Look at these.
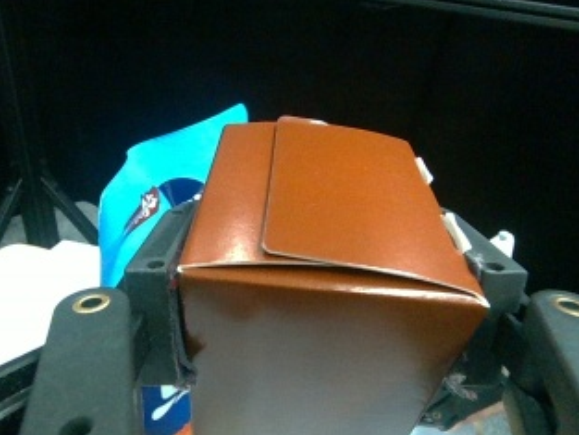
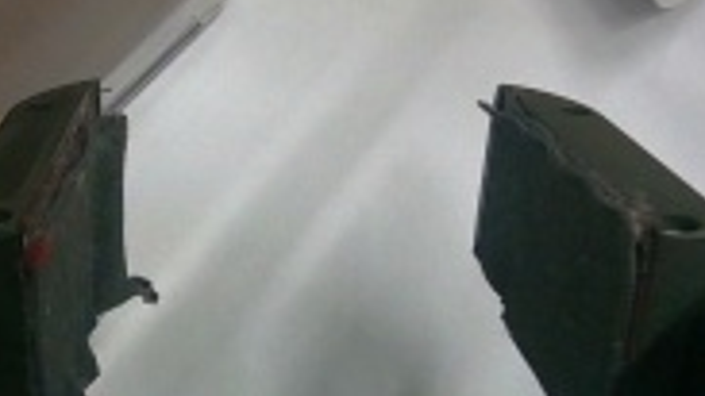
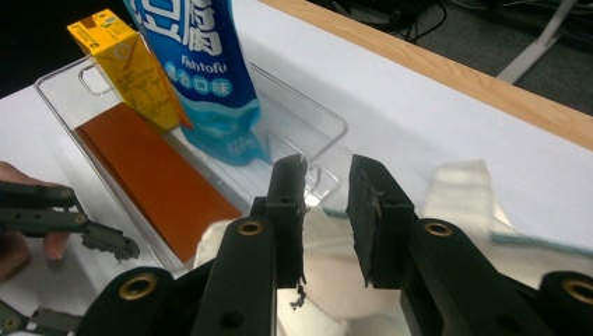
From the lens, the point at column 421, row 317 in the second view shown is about 13 centimeters away.
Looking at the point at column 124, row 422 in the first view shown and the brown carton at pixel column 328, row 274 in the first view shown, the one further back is the brown carton at pixel column 328, row 274 in the first view shown.
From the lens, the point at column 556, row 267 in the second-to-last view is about 9 centimeters away.
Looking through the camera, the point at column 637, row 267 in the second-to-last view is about 8 centimeters away.
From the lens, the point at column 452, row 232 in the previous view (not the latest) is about 14 centimeters away.
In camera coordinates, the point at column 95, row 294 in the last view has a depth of 24 centimeters.
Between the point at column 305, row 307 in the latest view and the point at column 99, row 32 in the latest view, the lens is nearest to the point at column 305, row 307 in the latest view.
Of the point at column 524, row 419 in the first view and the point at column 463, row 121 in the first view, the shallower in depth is the point at column 524, row 419 in the first view.
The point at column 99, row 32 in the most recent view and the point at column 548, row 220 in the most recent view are 41 centimeters apart.
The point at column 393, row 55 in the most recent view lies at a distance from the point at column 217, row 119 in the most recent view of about 30 centimeters.
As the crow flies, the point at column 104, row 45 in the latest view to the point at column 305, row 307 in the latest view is 25 centimeters.
